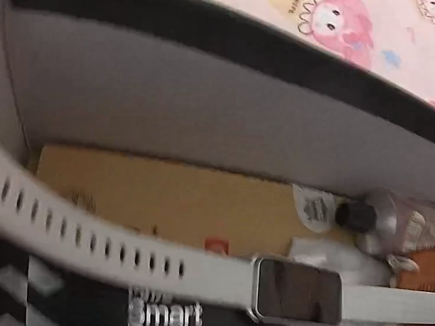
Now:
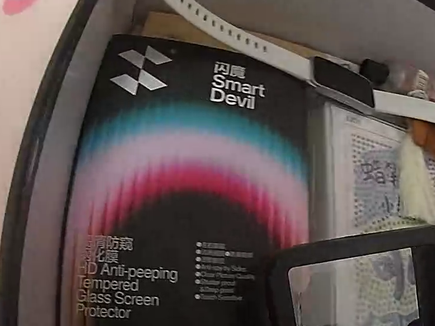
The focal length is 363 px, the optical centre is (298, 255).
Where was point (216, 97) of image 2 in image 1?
out of view
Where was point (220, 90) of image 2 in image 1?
out of view
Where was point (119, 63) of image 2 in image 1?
out of view
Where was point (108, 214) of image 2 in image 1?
out of view
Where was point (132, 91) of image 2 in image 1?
out of view
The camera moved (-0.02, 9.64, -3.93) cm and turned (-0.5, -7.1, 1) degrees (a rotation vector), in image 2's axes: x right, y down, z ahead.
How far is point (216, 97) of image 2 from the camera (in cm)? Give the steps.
In image 1: out of view, so can't triangulate
Depth by eye ≈ 14.6 cm
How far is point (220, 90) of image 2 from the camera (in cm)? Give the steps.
In image 1: out of view, so can't triangulate
Depth by eye ≈ 14.8 cm
